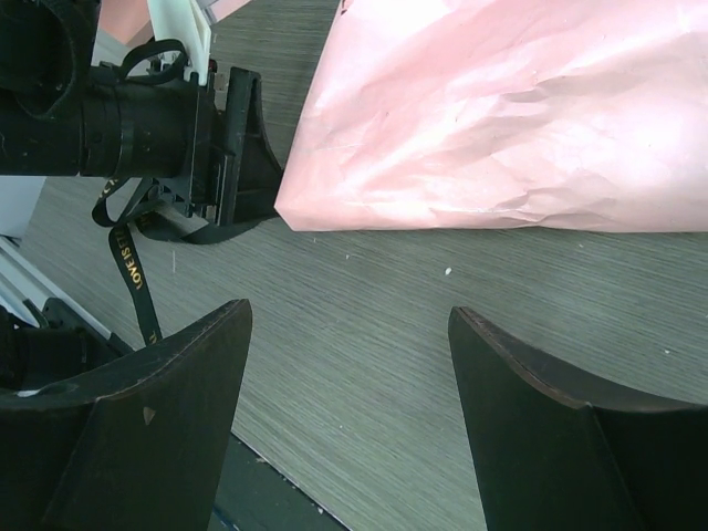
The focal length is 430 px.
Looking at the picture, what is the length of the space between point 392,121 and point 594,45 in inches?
4.18

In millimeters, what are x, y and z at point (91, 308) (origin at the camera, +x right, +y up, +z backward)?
(-298, -49, -485)

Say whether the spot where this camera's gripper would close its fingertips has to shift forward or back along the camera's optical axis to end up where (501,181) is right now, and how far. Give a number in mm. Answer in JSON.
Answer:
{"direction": "forward", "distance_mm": 73}

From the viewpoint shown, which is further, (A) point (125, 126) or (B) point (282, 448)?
(B) point (282, 448)

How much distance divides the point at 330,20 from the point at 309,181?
18.7 centimetres

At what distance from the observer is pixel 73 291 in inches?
20.00

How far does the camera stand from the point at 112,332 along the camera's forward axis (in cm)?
45.7

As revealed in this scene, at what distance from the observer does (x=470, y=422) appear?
12.3cm

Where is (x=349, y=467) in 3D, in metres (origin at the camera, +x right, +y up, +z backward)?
(-0.005, -0.141, -0.300)

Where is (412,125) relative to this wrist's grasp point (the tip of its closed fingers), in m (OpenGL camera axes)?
(0.035, 0.097, -0.094)

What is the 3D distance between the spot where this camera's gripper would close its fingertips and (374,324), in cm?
16.2

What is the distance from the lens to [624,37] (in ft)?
0.61

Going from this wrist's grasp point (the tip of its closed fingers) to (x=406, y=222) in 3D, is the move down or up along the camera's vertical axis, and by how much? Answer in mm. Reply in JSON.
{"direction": "up", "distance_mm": 43}

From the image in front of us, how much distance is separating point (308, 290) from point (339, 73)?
0.16 metres

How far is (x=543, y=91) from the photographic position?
8.00 inches

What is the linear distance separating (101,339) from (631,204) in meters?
0.48

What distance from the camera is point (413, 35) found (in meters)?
0.26

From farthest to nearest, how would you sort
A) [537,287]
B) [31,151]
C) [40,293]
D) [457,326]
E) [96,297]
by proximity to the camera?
[40,293] → [96,297] → [537,287] → [31,151] → [457,326]

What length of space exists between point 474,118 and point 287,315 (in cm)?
20.7

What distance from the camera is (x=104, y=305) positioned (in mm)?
472

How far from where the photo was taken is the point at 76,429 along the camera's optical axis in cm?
5.8

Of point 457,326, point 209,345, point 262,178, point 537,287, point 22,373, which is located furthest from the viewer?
point 22,373

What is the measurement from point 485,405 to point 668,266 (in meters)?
0.18

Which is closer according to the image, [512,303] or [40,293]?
[512,303]

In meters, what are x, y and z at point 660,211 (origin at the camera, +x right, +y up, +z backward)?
(0.139, 0.024, -0.196)

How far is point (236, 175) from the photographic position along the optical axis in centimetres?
27.7

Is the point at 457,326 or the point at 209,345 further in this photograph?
the point at 457,326
